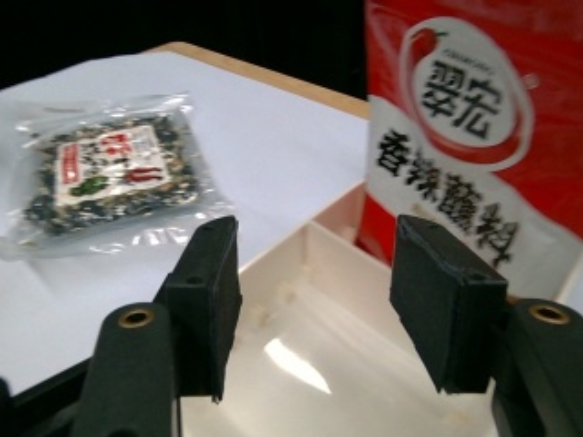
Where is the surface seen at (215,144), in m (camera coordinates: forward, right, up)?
(0.437, -0.084, 0.082)

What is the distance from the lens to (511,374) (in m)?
0.068

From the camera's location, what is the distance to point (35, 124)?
44.0 cm

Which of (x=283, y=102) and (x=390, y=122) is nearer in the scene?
(x=390, y=122)

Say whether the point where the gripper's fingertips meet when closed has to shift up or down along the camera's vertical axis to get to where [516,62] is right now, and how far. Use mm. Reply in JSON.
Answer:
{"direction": "up", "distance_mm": 66}

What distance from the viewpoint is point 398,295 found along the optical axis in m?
0.098

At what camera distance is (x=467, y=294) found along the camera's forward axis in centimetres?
7.1

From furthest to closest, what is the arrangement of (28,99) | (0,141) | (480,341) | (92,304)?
(28,99)
(0,141)
(92,304)
(480,341)

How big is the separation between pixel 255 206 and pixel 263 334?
0.440 feet

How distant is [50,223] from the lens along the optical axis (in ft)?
1.051

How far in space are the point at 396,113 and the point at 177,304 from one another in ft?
0.622

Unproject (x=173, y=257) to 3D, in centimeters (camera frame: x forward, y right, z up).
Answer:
(31.2, -9.4, -3.1)

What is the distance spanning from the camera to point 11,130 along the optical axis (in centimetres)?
46.9

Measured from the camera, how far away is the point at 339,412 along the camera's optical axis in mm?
221

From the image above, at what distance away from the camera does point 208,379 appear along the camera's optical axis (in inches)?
2.92

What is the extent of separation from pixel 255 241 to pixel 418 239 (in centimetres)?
24.3

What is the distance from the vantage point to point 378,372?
0.777 feet

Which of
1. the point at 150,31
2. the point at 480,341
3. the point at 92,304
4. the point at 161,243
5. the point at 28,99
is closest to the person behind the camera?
the point at 480,341

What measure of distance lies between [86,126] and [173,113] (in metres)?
0.100

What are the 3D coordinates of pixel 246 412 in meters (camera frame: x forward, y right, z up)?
(0.220, -0.025, -0.109)

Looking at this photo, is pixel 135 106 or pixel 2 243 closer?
pixel 2 243

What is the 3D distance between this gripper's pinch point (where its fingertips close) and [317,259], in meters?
0.159

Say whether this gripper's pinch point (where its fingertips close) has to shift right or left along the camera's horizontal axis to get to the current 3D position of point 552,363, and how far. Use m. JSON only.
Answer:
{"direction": "right", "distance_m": 0.032}

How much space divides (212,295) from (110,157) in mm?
372

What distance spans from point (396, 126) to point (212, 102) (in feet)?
1.120

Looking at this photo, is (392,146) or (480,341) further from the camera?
(392,146)

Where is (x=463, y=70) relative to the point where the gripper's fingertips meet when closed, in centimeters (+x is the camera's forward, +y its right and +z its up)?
(5.6, 6.7, 7.2)
